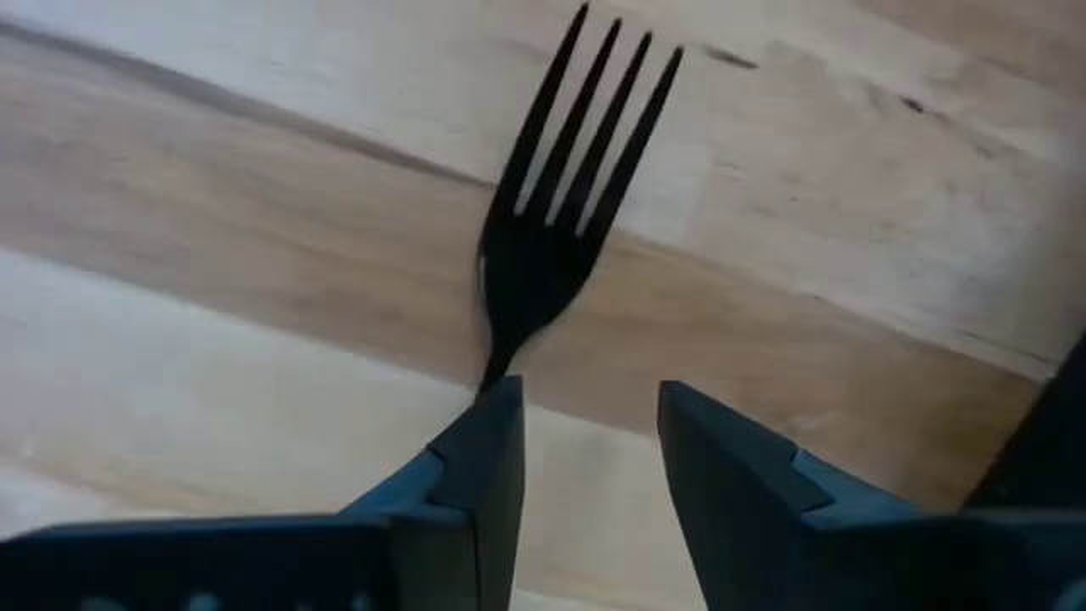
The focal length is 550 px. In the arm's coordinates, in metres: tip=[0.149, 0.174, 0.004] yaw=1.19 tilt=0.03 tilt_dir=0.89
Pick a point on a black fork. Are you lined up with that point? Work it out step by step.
Black fork: pixel (577, 189)
Where the gripper would land: (597, 360)
Gap right in the image ~ -0.005 m
Gap up in the image ~ 0.039 m
Image right, in the arm's axes = (cos(yaw), sin(yaw)) = (cos(1.19), sin(1.19)) = (0.372, 0.928)
Image up, in the arm's axes = (-sin(yaw), cos(yaw)) = (-0.928, 0.372)
Move = gap right * image right + gap up * image up = -0.005 * (0.372, 0.928) + 0.039 * (-0.928, 0.372) = (-0.038, 0.010) m
Target = tip + move = (0.149, 0.174) + (-0.038, 0.010) = (0.111, 0.184) m
Distance to move = sqrt((-0.038)**2 + 0.010**2) = 0.039 m
Lined up (within 0.02 m)? 0.039 >= 0.02, so no
